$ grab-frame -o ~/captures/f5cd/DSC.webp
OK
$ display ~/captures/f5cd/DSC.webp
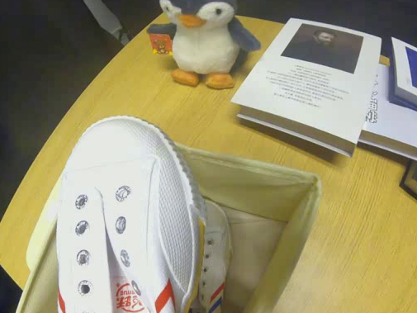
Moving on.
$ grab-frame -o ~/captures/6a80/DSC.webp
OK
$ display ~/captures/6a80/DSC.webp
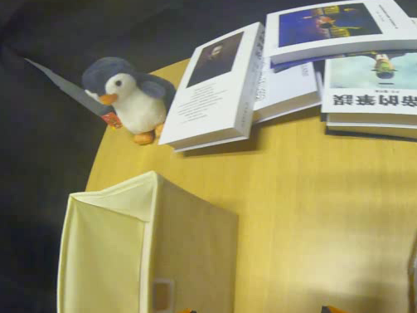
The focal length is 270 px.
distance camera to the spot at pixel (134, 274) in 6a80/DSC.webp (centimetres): 43.1
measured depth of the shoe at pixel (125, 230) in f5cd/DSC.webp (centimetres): 11.6
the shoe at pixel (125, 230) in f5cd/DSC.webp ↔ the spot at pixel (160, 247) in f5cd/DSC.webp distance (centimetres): 1.9
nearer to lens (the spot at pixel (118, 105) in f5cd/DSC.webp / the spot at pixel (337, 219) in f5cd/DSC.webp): spot at pixel (337, 219) in f5cd/DSC.webp
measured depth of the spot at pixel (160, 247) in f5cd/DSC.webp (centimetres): 11.1
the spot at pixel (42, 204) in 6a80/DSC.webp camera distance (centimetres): 90.6
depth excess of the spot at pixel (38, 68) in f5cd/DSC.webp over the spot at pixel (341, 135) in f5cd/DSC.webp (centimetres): 44.4
